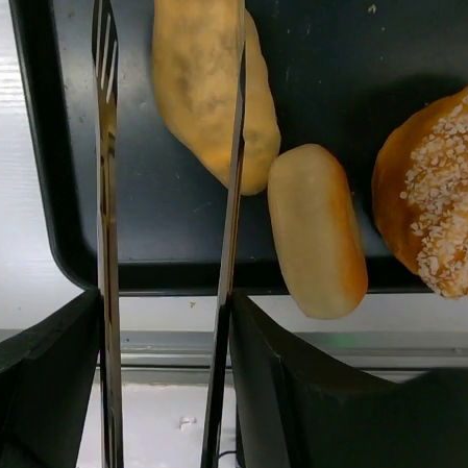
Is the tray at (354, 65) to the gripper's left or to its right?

Right.

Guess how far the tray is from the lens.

About 23.9 cm.

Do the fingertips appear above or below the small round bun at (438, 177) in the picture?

Below.

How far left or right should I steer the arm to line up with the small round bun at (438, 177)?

12.2 cm to the right.

